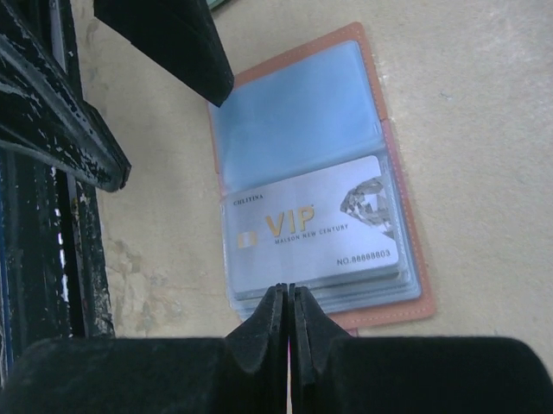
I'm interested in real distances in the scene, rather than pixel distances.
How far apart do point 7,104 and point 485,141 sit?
0.632 ft

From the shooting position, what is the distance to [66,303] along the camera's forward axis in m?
0.271

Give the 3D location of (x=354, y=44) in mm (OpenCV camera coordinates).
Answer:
(41, -86, 197)

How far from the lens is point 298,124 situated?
0.199 meters

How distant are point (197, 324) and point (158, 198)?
86 millimetres

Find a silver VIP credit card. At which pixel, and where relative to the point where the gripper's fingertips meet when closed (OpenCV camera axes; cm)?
(310, 228), offset (1.2, -1.7, 3.7)

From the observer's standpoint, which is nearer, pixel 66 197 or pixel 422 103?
pixel 422 103

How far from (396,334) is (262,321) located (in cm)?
10.9

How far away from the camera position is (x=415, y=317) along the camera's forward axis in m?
0.176

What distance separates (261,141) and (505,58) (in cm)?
12.9

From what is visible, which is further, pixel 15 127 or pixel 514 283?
pixel 514 283

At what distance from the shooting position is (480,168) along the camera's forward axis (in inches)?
6.94

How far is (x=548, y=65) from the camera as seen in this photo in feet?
0.557

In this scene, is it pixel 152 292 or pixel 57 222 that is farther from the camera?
pixel 57 222

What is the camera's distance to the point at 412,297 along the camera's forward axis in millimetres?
172

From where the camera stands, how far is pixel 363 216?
175 mm

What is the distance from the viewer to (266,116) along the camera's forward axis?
207 mm

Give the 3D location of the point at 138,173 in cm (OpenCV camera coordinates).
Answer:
(-9.4, -2.3, 26.2)
